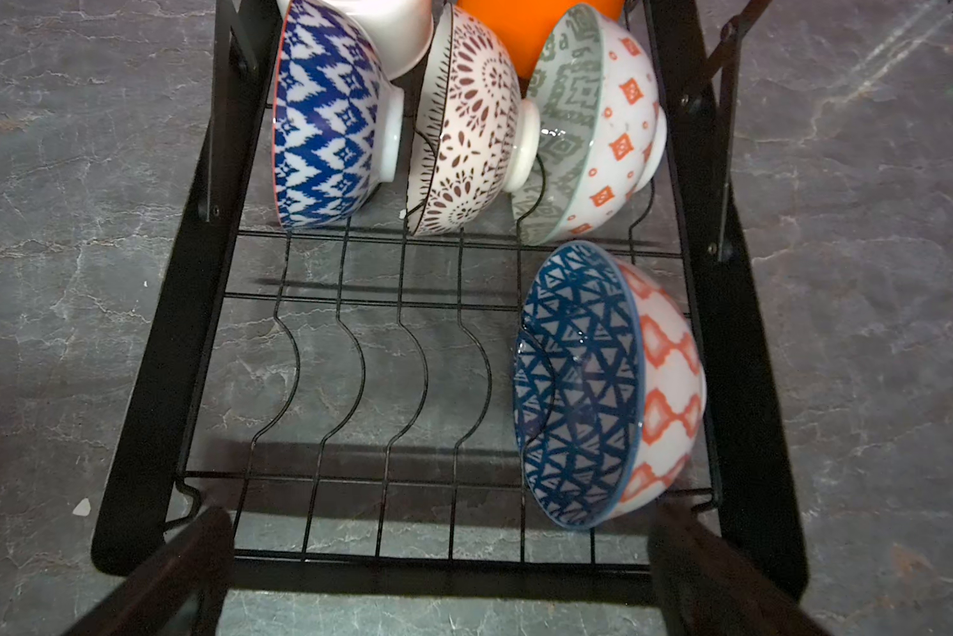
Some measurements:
> If the two vertical halves of the frame changed places, would the part of the dish rack seen at (165, 378) be found to the right of the centre line? Answer in JSON.
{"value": "yes"}
> Does a leftward nudge carry the dish rack seen at (165, 378) toward the centre or away from the centre of the image? Answer in JSON.
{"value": "away from the centre"}
